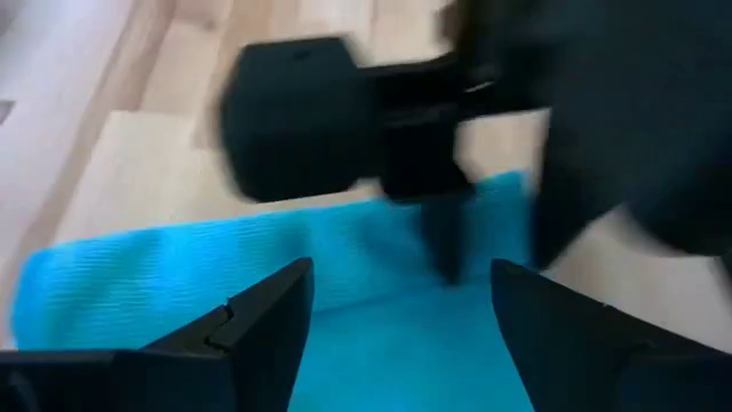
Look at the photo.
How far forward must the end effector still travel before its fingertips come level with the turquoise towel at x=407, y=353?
2.4 cm.
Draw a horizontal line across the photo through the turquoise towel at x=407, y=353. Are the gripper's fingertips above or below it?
Above.
